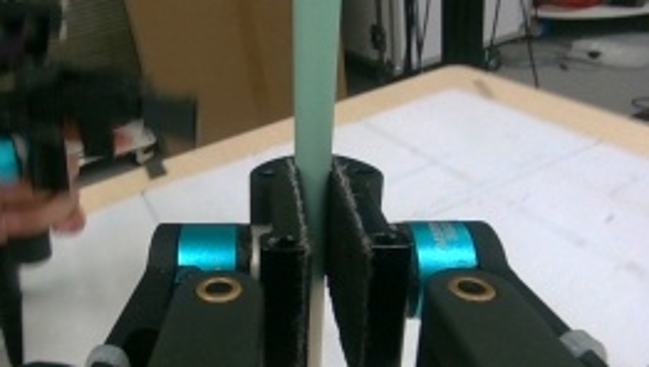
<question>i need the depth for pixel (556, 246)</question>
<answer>About 0.40 m</answer>
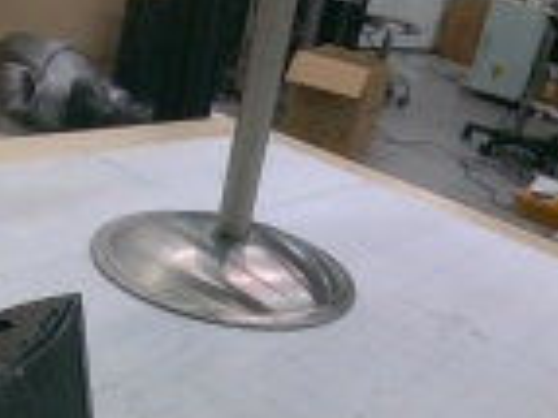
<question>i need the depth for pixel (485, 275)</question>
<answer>About 0.56 m</answer>
